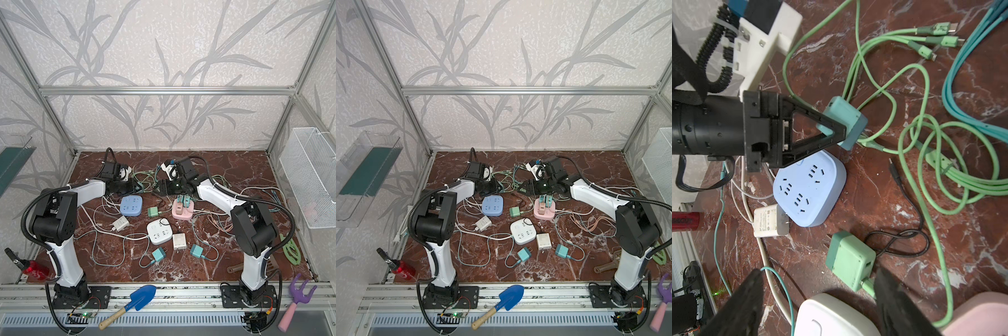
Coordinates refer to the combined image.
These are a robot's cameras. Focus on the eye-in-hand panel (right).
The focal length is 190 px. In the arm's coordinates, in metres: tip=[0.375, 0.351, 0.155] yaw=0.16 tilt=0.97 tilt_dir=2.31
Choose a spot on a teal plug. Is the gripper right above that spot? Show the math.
Teal plug: pixel (848, 116)
Where the gripper would land: (897, 252)
Error right in the picture ≈ -0.018 m
Error up in the picture ≈ 0.129 m
Picture right, in the arm's axes = (cos(yaw), sin(yaw)) = (cos(0.16), sin(0.16)) = (0.987, 0.159)
Picture up, in the arm's axes = (-sin(yaw), cos(yaw)) = (-0.159, 0.987)
Move = error right × picture right + error up × picture up = -0.018 × (0.987, 0.159) + 0.129 × (-0.159, 0.987) = (-0.038, 0.124) m
New position = tip + move = (0.375, 0.351) + (-0.038, 0.124) = (0.337, 0.475) m
Length of the move = √((-0.038)² + 0.124²) = 0.130 m
Lined up (within 0.02 m)? 0.130 ≥ 0.02, so no
